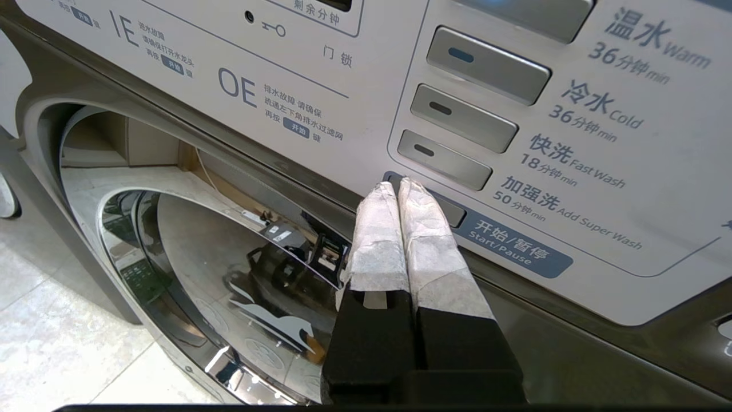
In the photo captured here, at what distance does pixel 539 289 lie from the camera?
0.14 metres

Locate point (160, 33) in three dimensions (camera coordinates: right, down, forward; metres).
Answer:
(-0.080, -0.066, 0.139)

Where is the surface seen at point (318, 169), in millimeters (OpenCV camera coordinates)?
(-21, -15, 149)

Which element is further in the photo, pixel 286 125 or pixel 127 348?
pixel 127 348

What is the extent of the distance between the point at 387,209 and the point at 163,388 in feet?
3.17

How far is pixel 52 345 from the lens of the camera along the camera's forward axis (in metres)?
0.86

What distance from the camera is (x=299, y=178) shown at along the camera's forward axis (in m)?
0.15

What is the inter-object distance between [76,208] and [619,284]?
476 millimetres

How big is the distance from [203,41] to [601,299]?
174mm

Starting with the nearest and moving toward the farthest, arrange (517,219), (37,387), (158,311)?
(517,219), (158,311), (37,387)

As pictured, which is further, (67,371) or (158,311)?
(67,371)

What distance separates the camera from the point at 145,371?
0.85 meters

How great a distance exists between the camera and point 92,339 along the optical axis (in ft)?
2.89

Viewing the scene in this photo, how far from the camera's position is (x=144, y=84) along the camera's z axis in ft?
0.53

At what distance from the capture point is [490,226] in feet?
0.44

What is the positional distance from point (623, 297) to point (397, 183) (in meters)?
0.09

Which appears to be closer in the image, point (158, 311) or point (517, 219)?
point (517, 219)

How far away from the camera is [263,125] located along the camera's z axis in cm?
14.7

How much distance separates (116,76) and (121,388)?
92.7 centimetres

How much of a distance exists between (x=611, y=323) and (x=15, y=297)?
4.188 ft

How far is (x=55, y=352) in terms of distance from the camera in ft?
2.79

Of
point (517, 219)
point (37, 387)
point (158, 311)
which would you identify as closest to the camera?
point (517, 219)

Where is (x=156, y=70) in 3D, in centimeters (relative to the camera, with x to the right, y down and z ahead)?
(-8.9, -5.6, 15.1)
